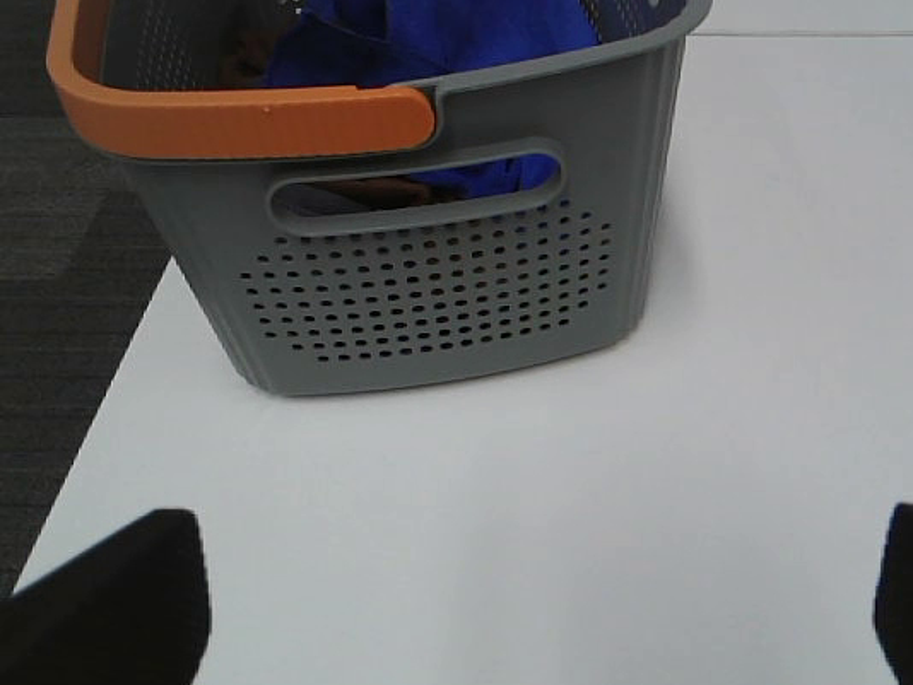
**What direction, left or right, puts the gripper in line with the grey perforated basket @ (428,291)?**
Left.

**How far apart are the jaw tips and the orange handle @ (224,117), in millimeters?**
Approximately 245 millimeters.

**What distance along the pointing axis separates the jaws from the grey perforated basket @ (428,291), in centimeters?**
Approximately 28.1 centimeters.

